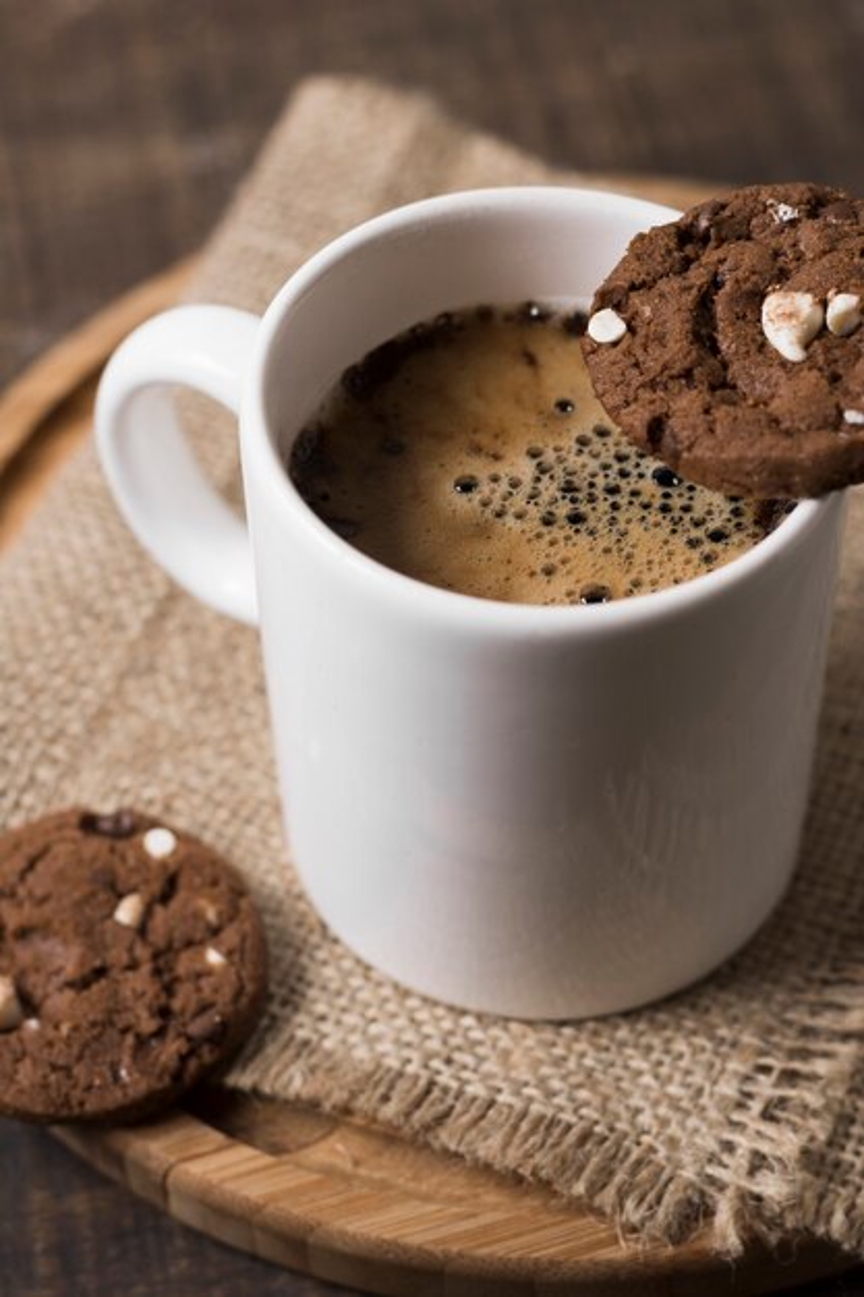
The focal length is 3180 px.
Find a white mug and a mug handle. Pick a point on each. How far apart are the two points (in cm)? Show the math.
White mug: pixel (471, 699), depth ≈ 42.2 cm
Mug handle: pixel (166, 452), depth ≈ 49.2 cm
Offset across the image ≈ 5.9 cm
Depth offset = 49.2 - 42.2 = 7.0 cm
Total distance = sqrt(offset across the image^2 + depth offset^2) = sqrt(5.9^2 + 7.0^2) = 9.2 cm
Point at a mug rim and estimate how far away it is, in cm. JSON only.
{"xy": [419, 587], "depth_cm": 41.4}
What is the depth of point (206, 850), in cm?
49.5
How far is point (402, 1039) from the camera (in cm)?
48.0
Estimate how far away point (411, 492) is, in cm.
45.5
